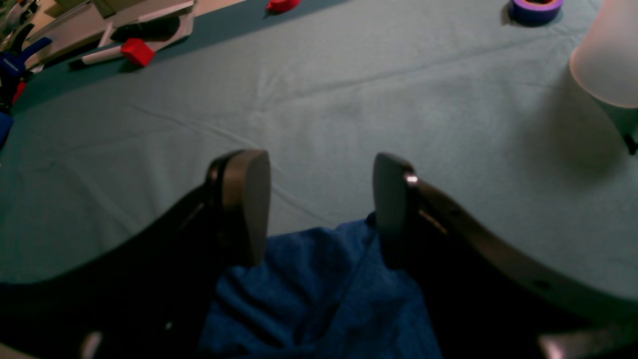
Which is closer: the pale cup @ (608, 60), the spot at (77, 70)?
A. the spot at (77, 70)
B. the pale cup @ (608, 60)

B

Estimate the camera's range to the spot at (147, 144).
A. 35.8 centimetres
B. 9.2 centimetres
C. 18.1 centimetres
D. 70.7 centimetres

A

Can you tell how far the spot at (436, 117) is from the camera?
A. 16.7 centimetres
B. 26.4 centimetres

B

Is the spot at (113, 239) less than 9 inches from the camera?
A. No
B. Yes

A

